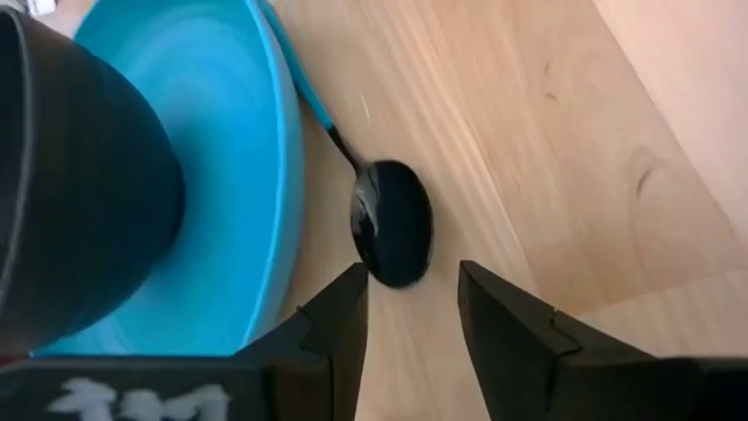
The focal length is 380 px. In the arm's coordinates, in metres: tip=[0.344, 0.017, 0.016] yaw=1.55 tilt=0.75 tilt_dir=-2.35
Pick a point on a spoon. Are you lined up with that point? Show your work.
Spoon: at (390, 205)
Where the gripper would land, going straight down: (447, 274)
Gap right in the image ≈ -0.011 m
Gap up in the image ≈ 0.023 m
Image right, in the arm's axes = (cos(yaw), sin(yaw)) = (cos(1.55), sin(1.55)) = (0.021, 1.000)
Image up, in the arm's axes = (-sin(yaw), cos(yaw)) = (-1.000, 0.021)
Move = gap right × image right + gap up × image up = -0.011 × (0.021, 1.000) + 0.023 × (-1.000, 0.021) = (-0.023, -0.011) m
New position = tip + move = (0.344, 0.017) + (-0.023, -0.011) = (0.321, 0.006) m
Distance to move = √((-0.023)² + (-0.011)²) = 0.025 m
Lined up (within 0.02 m)? 0.025 ≥ 0.02, so no
